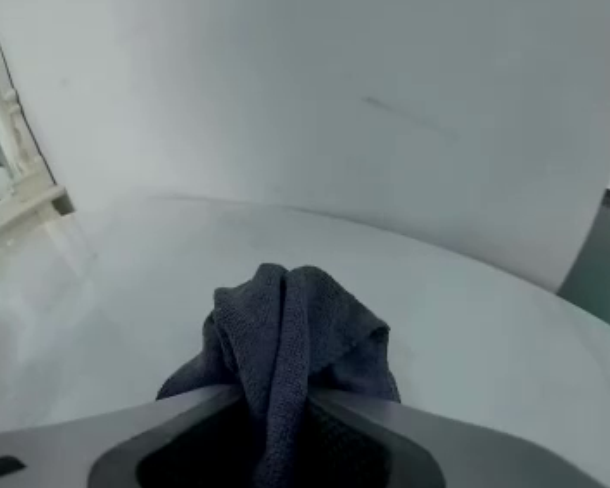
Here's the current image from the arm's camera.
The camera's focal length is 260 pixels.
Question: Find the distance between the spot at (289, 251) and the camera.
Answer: roughly 219 mm

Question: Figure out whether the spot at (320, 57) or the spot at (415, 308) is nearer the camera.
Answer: the spot at (415, 308)

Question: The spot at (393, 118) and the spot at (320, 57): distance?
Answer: roughly 74 mm

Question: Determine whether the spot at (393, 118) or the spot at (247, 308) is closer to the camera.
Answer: the spot at (247, 308)

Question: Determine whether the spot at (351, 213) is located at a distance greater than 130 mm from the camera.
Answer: yes

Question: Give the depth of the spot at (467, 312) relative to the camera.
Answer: roughly 149 mm

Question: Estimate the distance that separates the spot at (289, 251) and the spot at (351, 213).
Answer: roughly 77 mm

